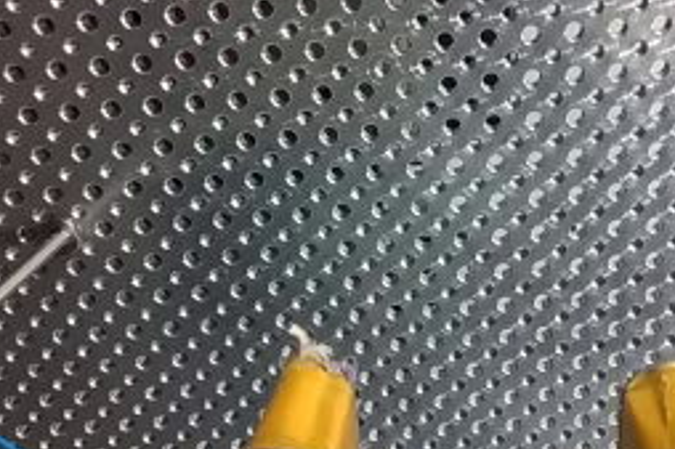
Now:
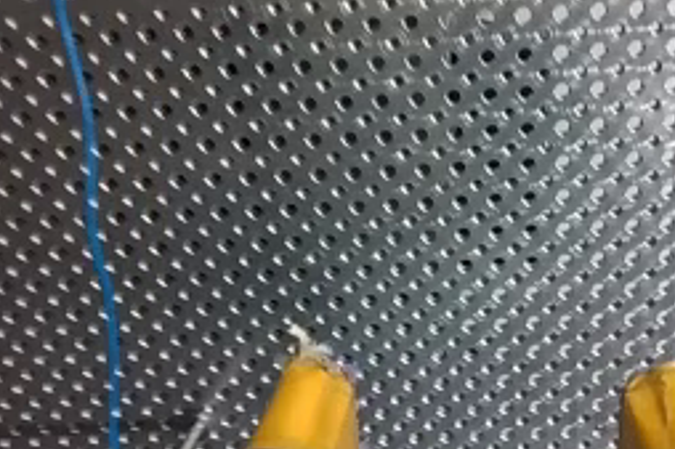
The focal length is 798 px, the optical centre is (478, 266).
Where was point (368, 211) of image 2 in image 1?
out of view
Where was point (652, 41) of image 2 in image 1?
out of view
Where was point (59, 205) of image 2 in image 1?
out of view
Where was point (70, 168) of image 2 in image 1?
out of view
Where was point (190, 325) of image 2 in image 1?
[40, 96]
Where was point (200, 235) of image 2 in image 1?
out of view
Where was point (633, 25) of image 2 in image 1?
out of view
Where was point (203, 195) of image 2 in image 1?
out of view
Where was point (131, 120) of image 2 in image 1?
out of view
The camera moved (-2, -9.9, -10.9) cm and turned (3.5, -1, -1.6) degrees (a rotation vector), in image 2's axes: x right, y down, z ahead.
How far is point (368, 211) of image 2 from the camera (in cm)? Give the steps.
Match in image 1: out of view, so can't triangulate
Estimated depth ≈ 46.5 cm
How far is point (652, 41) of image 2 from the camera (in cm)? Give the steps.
Match in image 1: out of view, so can't triangulate
Estimated depth ≈ 42.7 cm
